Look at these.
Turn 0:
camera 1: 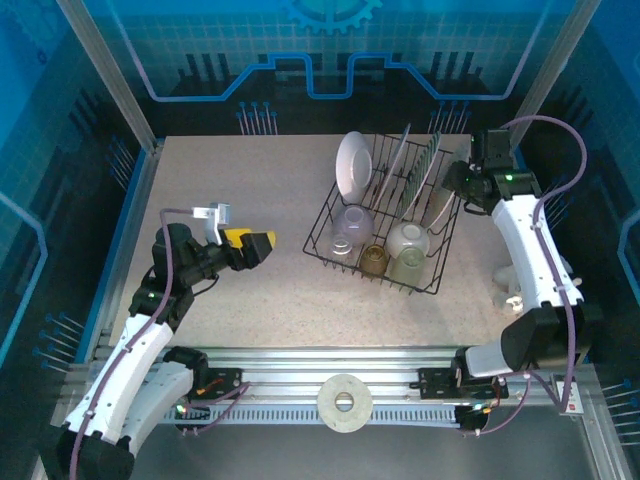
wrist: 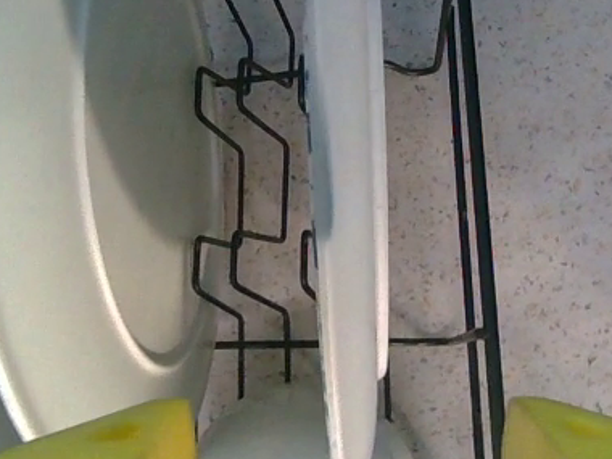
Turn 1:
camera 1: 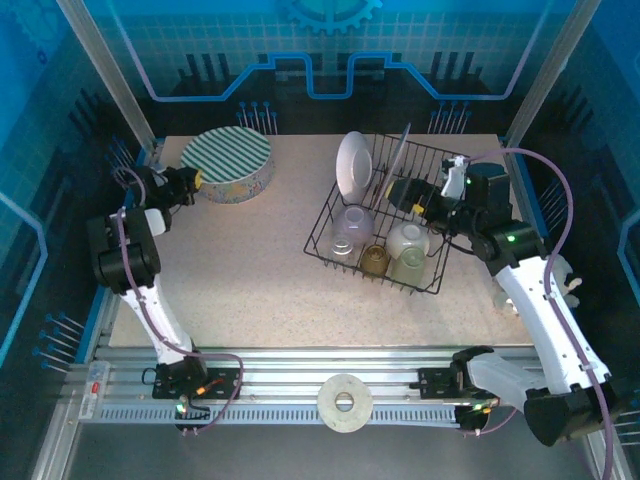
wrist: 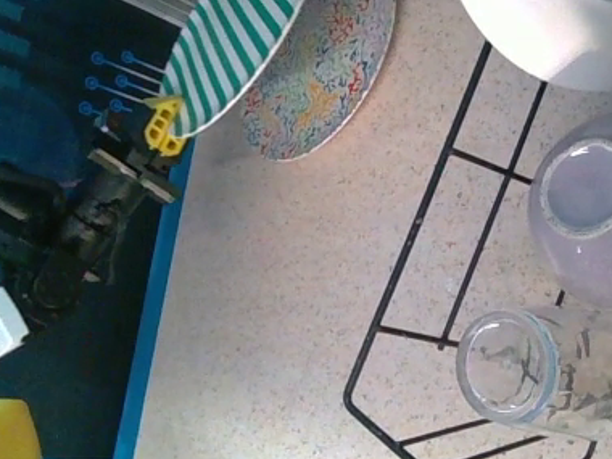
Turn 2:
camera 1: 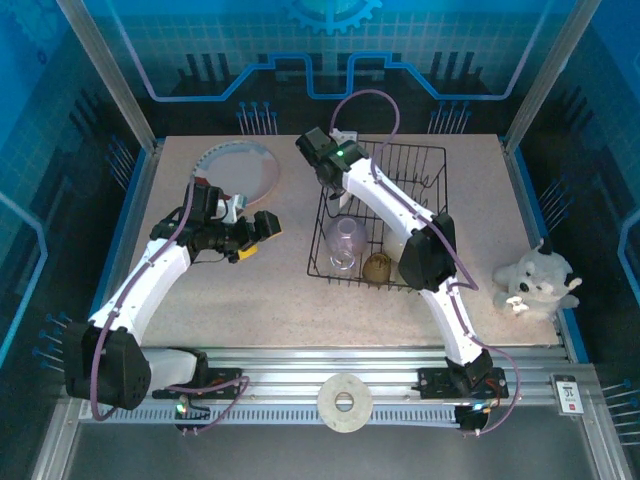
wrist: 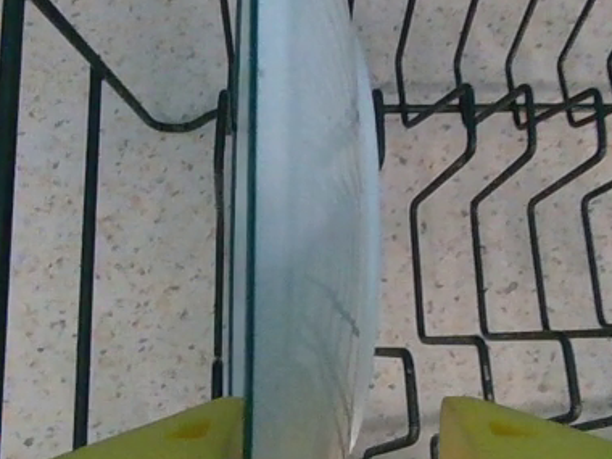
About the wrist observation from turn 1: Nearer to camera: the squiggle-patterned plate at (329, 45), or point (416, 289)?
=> point (416, 289)
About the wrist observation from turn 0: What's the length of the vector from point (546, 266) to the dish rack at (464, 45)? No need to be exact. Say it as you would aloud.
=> six inches
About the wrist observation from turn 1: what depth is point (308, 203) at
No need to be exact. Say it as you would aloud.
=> twenty-five inches
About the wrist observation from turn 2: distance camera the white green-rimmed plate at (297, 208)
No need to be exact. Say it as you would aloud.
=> three inches
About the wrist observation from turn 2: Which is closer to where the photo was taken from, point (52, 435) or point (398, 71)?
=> point (52, 435)
